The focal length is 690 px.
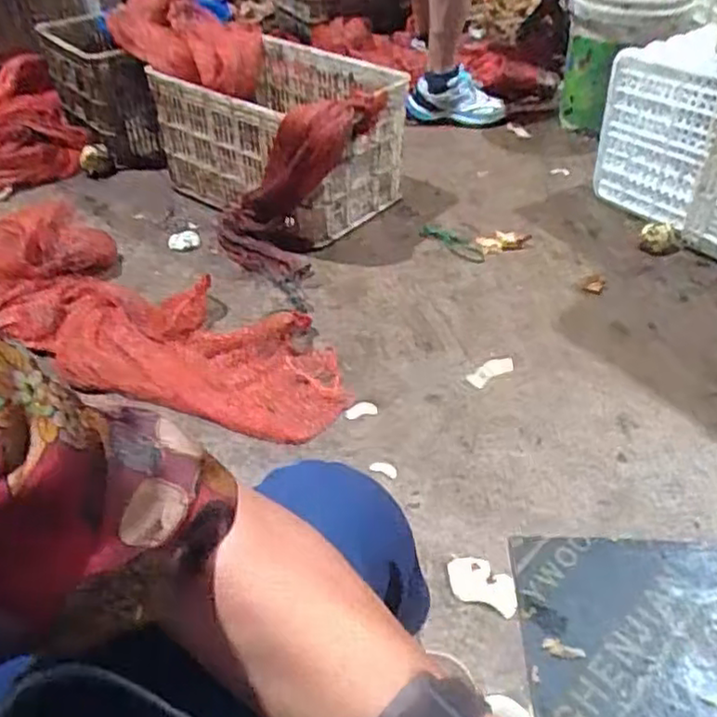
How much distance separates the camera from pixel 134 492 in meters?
0.295

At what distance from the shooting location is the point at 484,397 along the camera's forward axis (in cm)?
112.3

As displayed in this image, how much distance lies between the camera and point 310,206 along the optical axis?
1424 mm

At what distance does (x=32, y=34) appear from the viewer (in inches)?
71.36

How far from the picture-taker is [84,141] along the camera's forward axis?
179.9 cm

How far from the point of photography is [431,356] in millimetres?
1208

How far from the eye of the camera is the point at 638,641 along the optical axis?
1.757 ft

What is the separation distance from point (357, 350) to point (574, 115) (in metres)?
0.965

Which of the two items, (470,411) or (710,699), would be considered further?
(470,411)

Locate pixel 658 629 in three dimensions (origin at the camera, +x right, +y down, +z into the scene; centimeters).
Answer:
(23.6, 21.3, 54.2)

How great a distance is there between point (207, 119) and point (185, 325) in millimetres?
534

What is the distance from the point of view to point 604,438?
1.054 meters

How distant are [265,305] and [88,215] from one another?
554 millimetres

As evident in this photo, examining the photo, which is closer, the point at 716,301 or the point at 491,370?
the point at 491,370

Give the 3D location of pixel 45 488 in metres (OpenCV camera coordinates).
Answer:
(-0.109, 0.045, 0.239)

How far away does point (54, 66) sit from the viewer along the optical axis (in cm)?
180.2

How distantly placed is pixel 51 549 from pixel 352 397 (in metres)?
0.869

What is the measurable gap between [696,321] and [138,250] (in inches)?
45.89

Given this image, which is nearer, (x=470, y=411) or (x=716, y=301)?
(x=470, y=411)

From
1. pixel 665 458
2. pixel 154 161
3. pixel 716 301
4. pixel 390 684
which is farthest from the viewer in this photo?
pixel 154 161

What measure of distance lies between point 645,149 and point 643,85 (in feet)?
0.455

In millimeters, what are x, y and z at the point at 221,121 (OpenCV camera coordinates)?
(-288, -500, 1448)

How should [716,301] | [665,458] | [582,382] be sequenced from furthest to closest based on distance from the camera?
[716,301], [582,382], [665,458]
